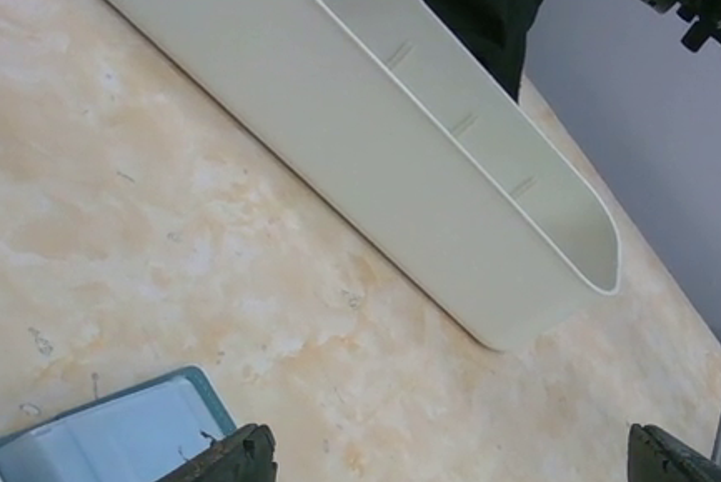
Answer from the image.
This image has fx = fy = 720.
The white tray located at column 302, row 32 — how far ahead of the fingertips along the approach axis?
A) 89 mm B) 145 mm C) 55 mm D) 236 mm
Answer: D
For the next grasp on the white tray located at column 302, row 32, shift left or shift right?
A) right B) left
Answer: B
